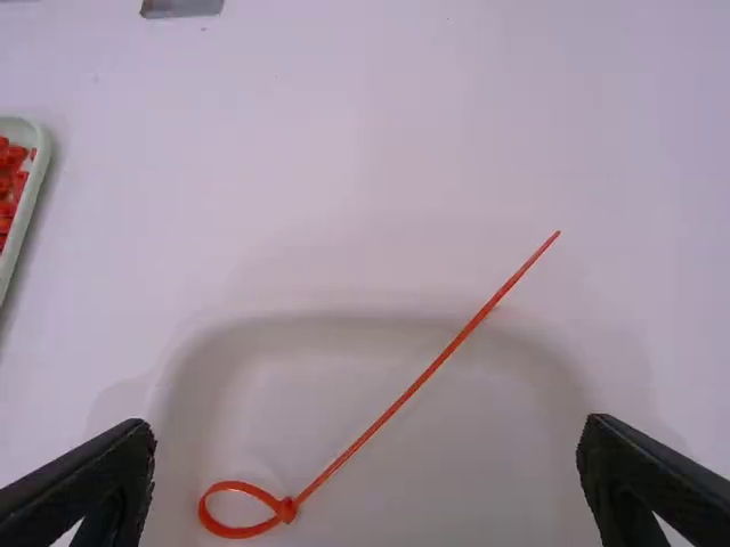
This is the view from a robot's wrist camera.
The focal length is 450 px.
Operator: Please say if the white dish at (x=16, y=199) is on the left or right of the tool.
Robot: From the hand's current position, the white dish at (x=16, y=199) is to the left.
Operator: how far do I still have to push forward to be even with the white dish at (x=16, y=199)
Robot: The forward offset of the white dish at (x=16, y=199) from the gripper's fingertips along the gripper's axis is 194 mm.
